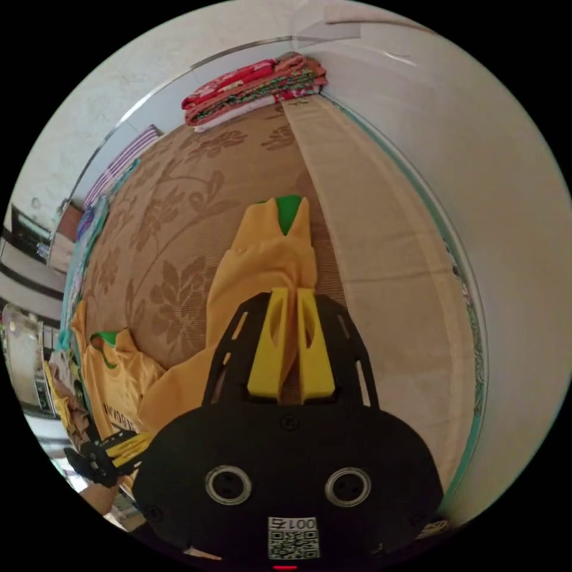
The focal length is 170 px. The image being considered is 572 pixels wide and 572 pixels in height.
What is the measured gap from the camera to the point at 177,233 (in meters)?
0.280

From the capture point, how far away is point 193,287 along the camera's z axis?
236mm

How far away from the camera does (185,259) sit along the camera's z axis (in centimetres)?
25.7

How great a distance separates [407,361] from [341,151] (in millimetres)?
359

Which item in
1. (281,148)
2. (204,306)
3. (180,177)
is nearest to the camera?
(204,306)

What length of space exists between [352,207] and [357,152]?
149 mm

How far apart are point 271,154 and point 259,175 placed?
0.071 meters

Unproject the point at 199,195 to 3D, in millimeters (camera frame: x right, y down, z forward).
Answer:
(-188, -204, 297)

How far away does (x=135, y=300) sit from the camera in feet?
0.887

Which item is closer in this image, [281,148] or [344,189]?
[344,189]

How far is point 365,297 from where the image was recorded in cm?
17.9

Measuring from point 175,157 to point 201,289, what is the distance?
61.4 cm

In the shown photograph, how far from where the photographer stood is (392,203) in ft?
0.652

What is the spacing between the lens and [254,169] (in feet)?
0.913

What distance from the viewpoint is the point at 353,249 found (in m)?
0.196

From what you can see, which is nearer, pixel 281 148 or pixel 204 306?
pixel 204 306

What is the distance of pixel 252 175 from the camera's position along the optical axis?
0.897ft

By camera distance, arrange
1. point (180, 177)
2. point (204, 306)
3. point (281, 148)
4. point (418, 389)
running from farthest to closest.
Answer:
point (180, 177) > point (281, 148) > point (204, 306) > point (418, 389)

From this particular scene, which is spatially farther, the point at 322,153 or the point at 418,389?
the point at 322,153

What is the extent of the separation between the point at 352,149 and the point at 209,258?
33.1 centimetres

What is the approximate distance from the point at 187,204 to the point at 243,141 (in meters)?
0.226

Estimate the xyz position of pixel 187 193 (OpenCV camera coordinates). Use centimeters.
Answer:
(-23.0, -22.3, 31.2)

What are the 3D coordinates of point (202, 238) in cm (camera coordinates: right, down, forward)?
(-14.4, -9.0, 25.8)
